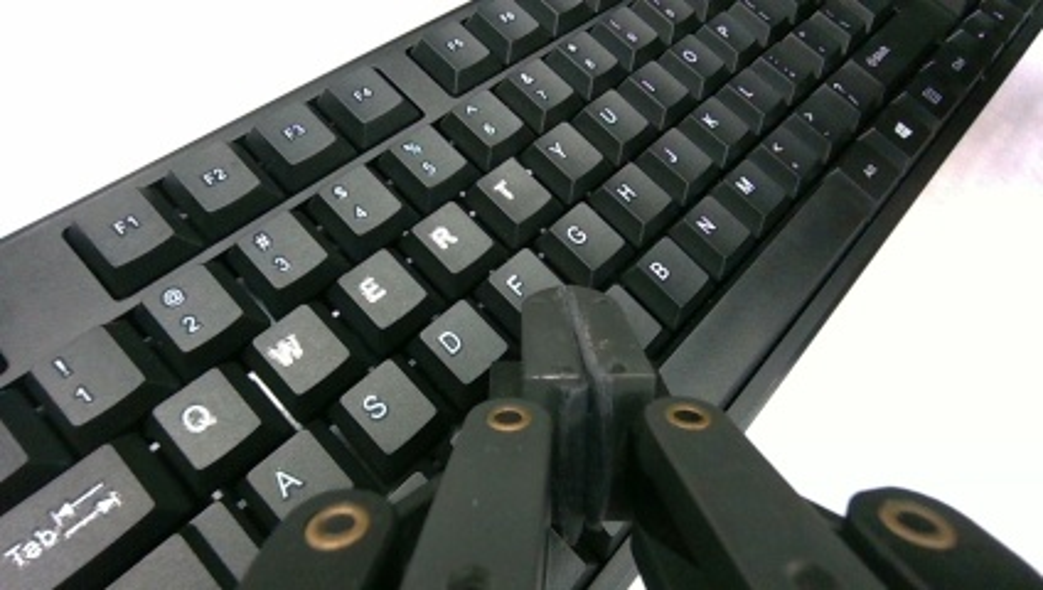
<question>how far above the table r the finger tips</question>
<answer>1.8 centimetres</answer>
